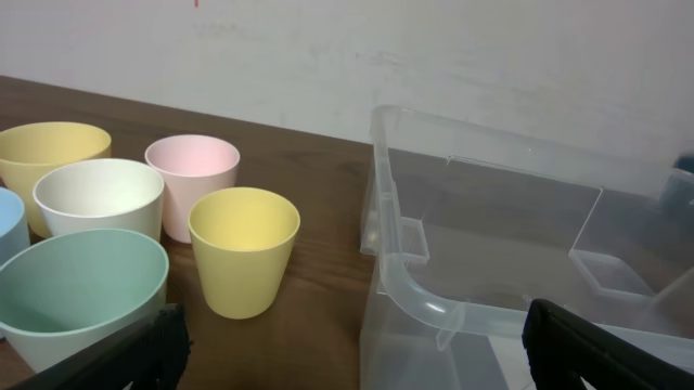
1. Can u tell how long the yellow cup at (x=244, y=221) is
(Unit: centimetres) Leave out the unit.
9.9
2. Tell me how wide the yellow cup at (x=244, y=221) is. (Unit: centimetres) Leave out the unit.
6.8
